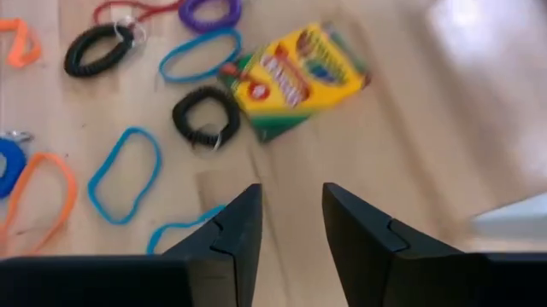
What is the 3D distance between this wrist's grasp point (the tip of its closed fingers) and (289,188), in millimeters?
99

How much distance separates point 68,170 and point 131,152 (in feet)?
0.14

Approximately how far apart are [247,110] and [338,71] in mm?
82

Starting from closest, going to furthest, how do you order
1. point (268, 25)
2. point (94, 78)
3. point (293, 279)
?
1. point (293, 279)
2. point (94, 78)
3. point (268, 25)

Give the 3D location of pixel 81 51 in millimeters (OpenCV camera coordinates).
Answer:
(-153, -81, 223)

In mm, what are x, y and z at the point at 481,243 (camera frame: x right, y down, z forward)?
(159, 69, 208)

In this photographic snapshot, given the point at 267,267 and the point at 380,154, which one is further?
the point at 380,154

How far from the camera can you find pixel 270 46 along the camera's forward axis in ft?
0.76

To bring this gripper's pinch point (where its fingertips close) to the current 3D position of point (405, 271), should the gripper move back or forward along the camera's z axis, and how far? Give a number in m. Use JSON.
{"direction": "back", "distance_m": 0.054}

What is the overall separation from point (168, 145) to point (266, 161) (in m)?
0.07

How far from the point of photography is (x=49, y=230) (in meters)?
0.18

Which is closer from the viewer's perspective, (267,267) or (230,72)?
(267,267)

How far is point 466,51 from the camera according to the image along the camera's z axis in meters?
0.26

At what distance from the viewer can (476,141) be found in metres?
0.23

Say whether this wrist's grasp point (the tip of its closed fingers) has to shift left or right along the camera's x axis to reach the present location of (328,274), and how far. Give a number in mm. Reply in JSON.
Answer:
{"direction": "right", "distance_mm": 29}

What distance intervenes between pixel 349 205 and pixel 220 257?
0.04m

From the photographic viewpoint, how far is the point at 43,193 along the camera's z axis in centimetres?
19.1

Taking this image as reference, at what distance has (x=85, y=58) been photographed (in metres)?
0.23

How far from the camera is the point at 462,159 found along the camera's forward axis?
228 millimetres

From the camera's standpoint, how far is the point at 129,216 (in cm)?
19.2

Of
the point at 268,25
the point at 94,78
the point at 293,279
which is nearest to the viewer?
the point at 293,279

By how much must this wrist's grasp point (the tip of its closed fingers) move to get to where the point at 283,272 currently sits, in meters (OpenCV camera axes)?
(-0.002, 0.064, 0.081)

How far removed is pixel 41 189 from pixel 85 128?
0.05 meters

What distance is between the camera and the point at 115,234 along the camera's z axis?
0.19m

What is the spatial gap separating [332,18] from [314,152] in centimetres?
13.4

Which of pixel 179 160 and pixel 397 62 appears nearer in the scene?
pixel 179 160

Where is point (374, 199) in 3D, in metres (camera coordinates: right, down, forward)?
(0.079, 0.037, 0.211)
